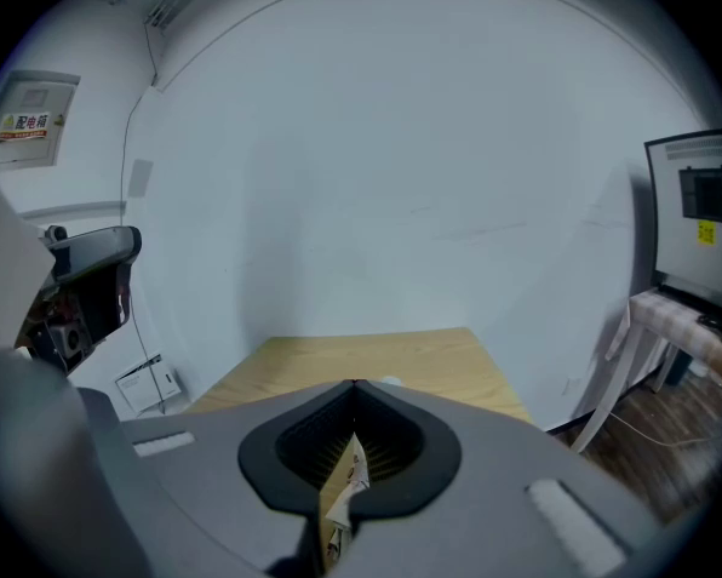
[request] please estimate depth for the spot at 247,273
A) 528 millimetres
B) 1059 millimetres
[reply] A) 528 millimetres
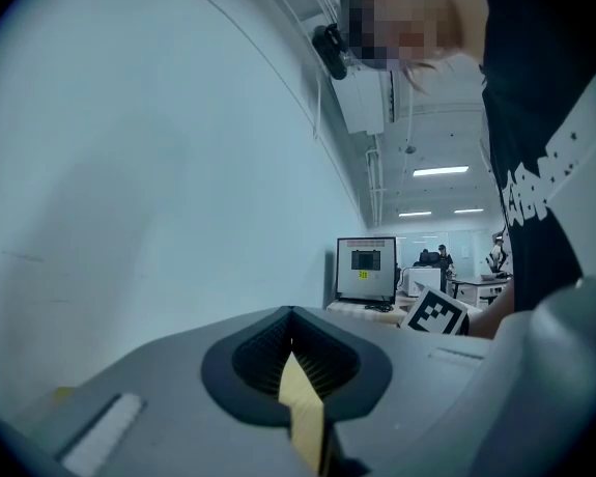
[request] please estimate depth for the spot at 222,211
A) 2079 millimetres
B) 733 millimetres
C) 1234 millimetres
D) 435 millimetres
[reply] D) 435 millimetres
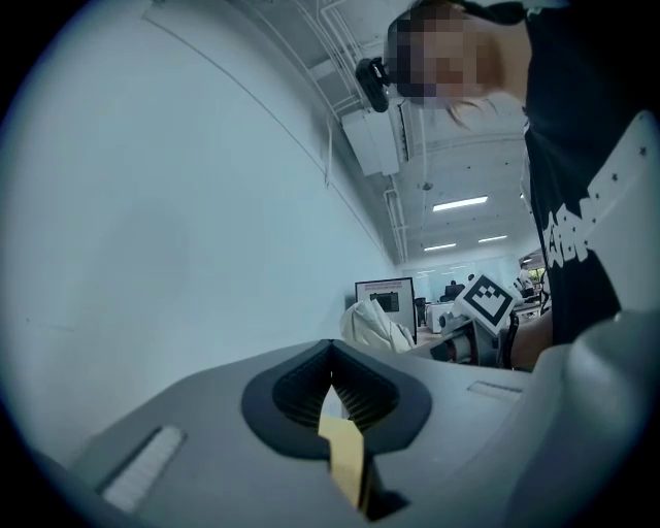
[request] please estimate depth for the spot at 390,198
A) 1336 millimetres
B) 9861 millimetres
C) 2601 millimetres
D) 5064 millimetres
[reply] C) 2601 millimetres
